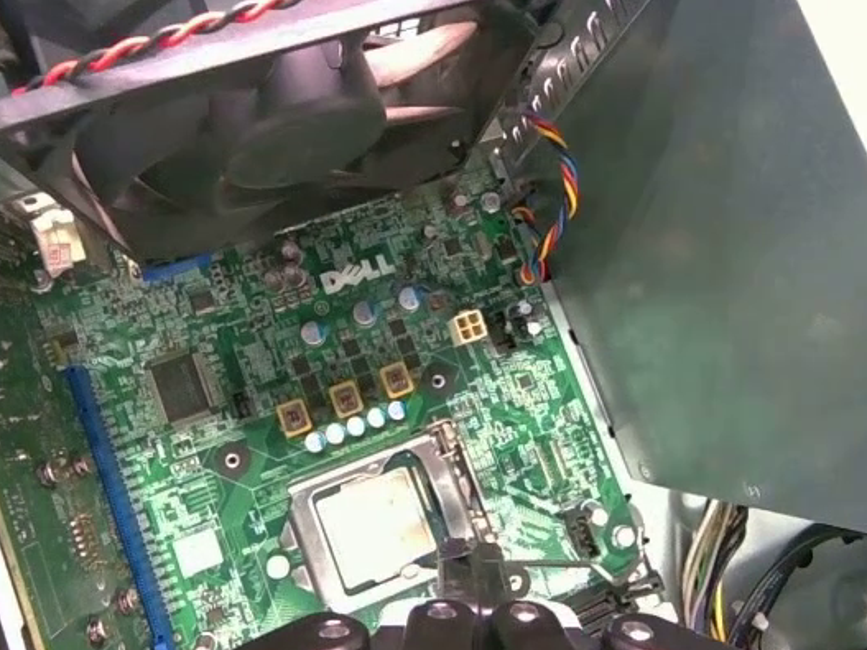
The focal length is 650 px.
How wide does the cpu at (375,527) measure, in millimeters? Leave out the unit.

34

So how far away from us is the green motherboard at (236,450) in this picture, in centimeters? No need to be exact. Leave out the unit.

22

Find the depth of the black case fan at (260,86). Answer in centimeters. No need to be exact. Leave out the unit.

12

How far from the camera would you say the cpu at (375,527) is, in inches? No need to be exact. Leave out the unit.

9

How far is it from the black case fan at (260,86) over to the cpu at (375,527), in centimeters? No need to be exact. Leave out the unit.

15

